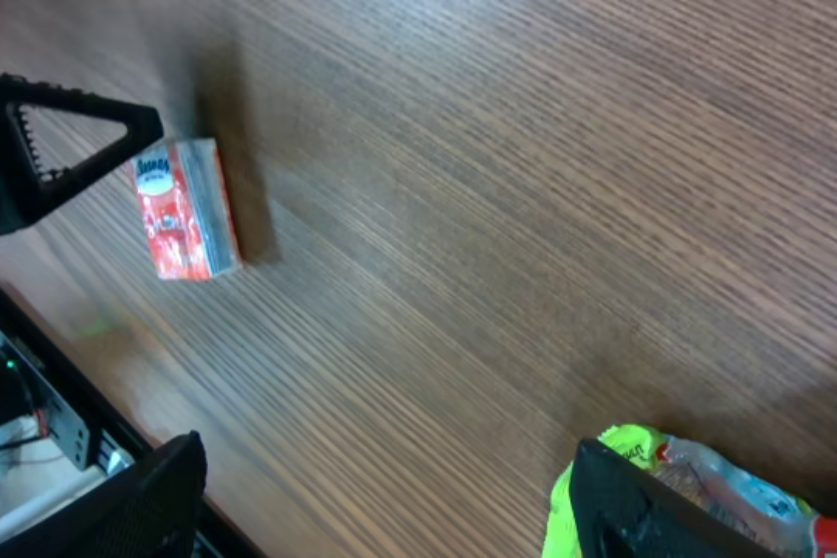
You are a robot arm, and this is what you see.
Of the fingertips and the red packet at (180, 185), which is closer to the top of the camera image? The red packet at (180, 185)
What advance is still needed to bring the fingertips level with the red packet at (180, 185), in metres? 0.188 m
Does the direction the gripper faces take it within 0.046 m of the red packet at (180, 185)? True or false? False
